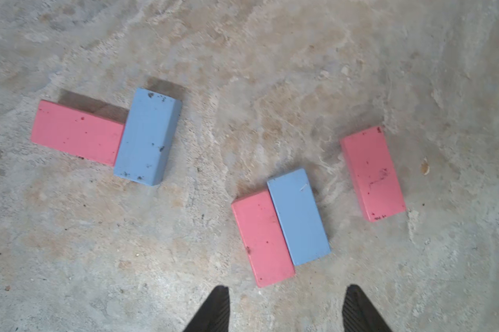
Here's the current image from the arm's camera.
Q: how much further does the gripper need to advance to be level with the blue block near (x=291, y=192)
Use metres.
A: 0.093
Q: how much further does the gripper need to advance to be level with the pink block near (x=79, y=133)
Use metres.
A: 0.105
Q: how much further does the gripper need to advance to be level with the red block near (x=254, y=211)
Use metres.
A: 0.086
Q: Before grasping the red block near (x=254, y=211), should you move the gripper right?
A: Nope.
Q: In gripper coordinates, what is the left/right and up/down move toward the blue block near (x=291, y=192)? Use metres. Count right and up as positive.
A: (0.004, -0.024)
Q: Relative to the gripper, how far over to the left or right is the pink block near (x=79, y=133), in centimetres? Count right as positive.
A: -14.4
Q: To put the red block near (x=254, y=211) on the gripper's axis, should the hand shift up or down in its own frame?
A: down
